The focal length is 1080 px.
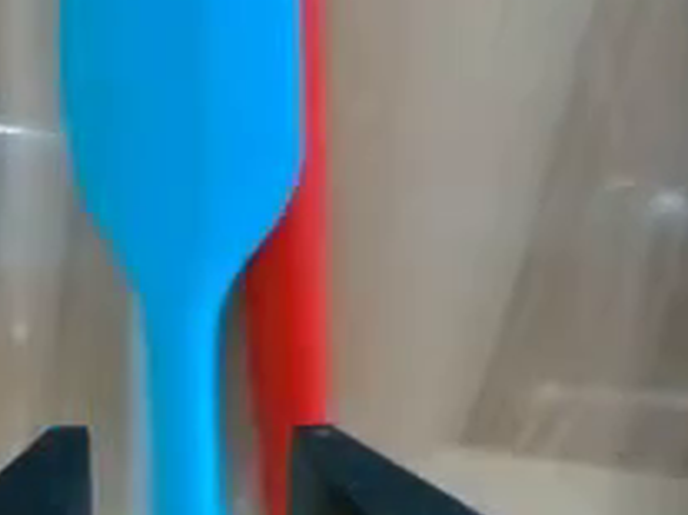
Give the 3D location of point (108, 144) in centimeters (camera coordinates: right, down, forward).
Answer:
(-3.6, -1.7, 16.3)

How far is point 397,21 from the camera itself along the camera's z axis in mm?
183

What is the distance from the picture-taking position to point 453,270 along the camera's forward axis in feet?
0.611

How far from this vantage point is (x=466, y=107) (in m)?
0.186

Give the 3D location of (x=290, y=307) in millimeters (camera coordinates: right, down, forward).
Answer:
(-9, 8, 175)

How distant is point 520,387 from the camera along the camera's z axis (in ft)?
0.621

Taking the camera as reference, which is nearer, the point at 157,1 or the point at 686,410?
the point at 157,1

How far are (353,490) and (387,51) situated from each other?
10.6cm

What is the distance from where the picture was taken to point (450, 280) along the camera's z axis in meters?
0.186

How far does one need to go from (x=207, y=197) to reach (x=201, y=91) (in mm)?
16

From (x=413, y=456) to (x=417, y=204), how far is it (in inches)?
1.65

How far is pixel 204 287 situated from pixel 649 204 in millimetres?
77

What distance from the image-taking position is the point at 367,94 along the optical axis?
182 millimetres

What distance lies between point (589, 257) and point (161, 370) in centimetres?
7.4

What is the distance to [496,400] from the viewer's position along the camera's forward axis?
0.618ft

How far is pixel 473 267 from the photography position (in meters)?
0.187

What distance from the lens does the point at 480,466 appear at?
0.618ft

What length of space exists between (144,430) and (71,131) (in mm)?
51

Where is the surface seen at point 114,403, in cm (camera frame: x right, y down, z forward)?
(-3.8, 2.4, 17.6)
